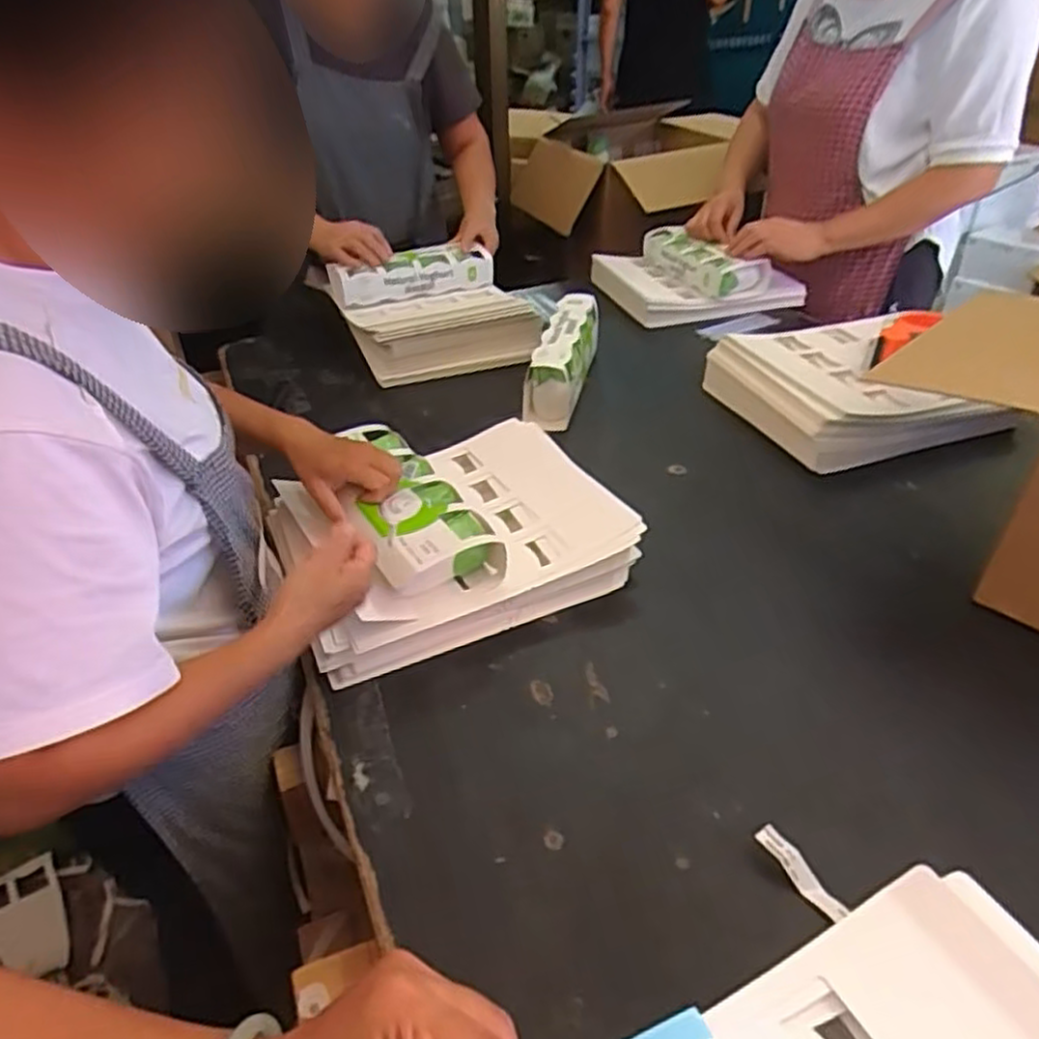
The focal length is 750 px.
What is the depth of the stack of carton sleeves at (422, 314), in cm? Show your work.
Endpoints: (352, 335), (531, 302)
Actual size ≈ 31.6 cm
Apparent size = √((531 − 352)² + (335 − 302)²) = 182 px
Distance from the camera = focal length × actual size / apparent size = 750 × 31.6 / 182 = 130.2 cm
